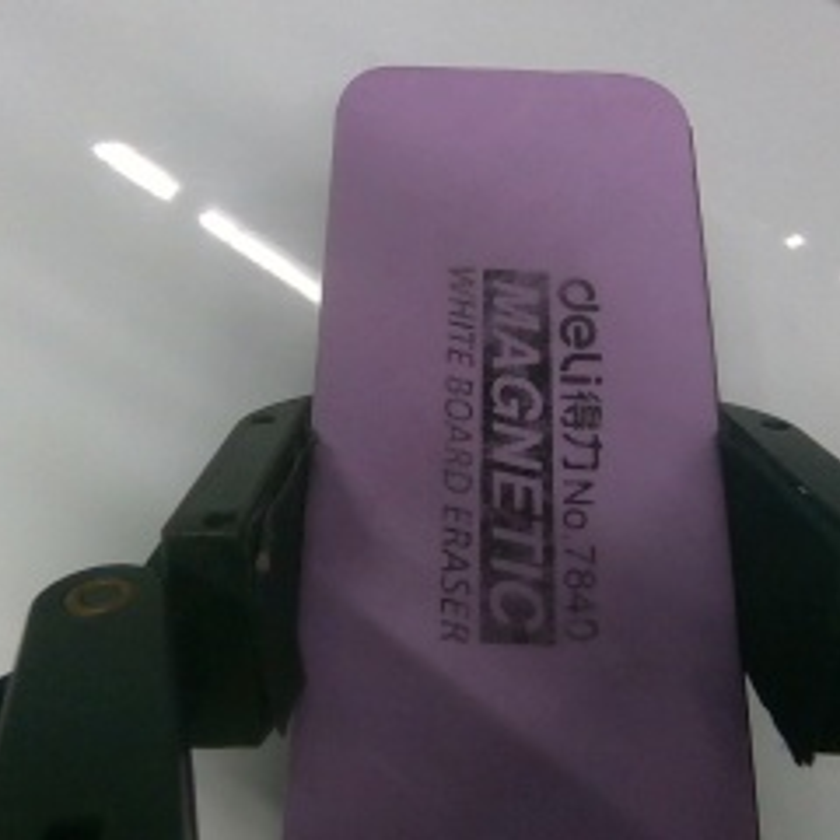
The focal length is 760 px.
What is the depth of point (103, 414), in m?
0.116
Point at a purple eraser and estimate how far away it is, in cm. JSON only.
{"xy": [523, 708], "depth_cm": 7.4}
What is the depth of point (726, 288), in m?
0.139
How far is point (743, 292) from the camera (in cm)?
13.9
